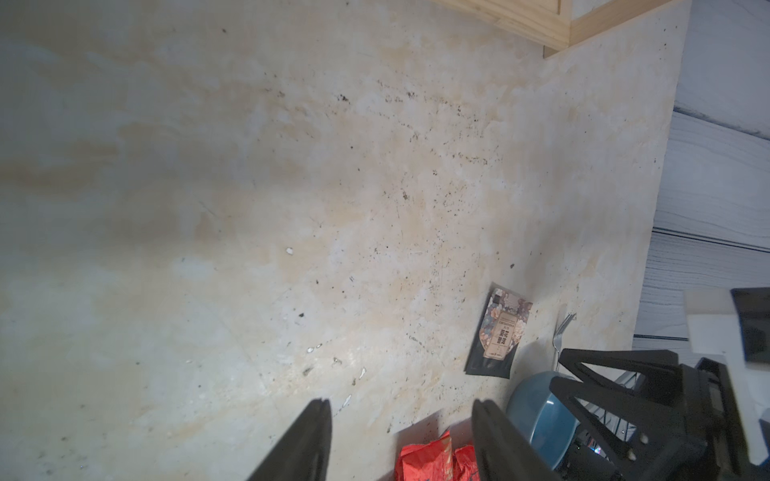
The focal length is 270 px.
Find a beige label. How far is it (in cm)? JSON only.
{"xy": [495, 351], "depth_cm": 29.0}
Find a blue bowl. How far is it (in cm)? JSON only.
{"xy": [533, 415], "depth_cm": 29.9}
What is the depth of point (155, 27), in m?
0.118
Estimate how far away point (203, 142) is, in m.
0.133
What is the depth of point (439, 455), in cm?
24.1
